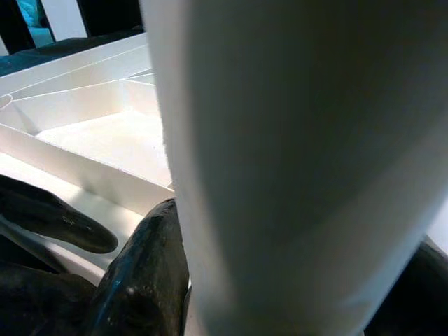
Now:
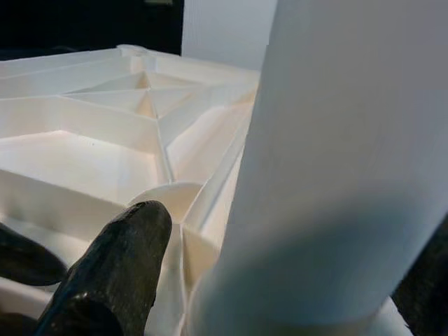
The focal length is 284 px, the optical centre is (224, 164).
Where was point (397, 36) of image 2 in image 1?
out of view
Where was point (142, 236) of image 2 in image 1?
on the gripper
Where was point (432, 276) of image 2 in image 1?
on the gripper
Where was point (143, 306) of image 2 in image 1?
on the gripper
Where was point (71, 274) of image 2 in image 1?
on the gripper
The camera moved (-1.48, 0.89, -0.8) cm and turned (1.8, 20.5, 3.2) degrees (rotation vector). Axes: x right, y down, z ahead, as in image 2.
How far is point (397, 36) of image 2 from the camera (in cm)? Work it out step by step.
Same point in image 1: out of view, so can't triangulate
Estimated depth ≈ 6.8 cm
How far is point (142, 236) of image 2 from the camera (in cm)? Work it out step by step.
Same point in image 1: it moves with the camera, so can't triangulate
Estimated depth ≈ 7.3 cm
